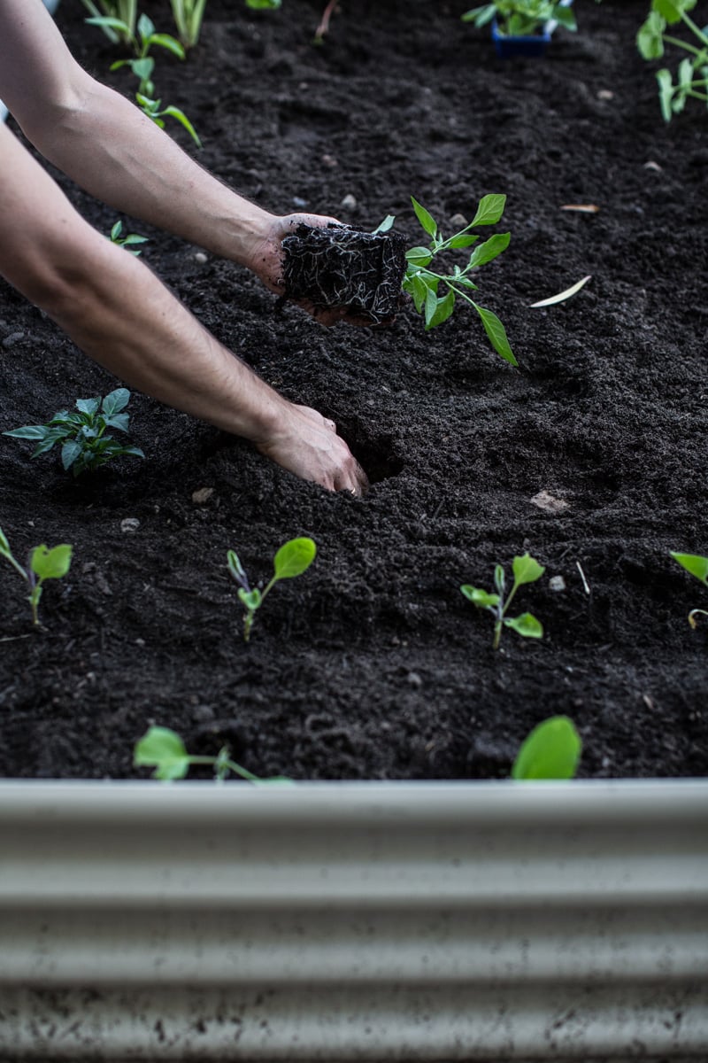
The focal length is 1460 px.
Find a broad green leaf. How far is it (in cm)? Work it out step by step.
Location: (549, 751)
Edges: (512, 778), (575, 729)
Apparent size = sqrt((575 - 512)^2 + (778 - 729)^2) = 80 px
True size ≈ 4.6 cm
Distance from the camera = focal length * true size / apparent size = 1460 * 4.6 / 80 = 83.9 cm
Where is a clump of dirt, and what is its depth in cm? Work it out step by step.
Location: (346, 270)
Edges: (286, 257), (401, 282)
Apparent size = sqrt((401 - 286)^2 + (282 - 257)^2) = 118 px
True size ≈ 9.9 cm
Distance from the camera = focal length * true size / apparent size = 1460 * 9.9 / 118 = 122.5 cm
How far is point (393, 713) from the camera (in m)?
0.96
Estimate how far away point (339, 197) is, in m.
1.60
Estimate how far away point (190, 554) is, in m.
1.10
